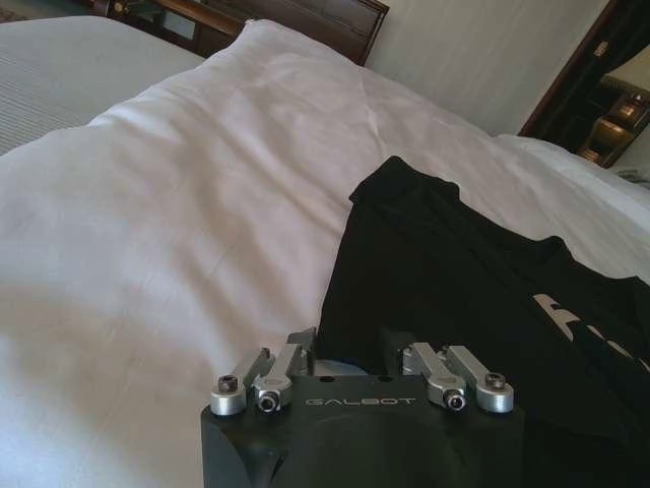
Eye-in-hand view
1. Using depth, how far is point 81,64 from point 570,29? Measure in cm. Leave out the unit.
349
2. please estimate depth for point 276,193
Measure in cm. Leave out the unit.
33
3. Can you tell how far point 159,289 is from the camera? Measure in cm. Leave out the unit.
19
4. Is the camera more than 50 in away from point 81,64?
No.
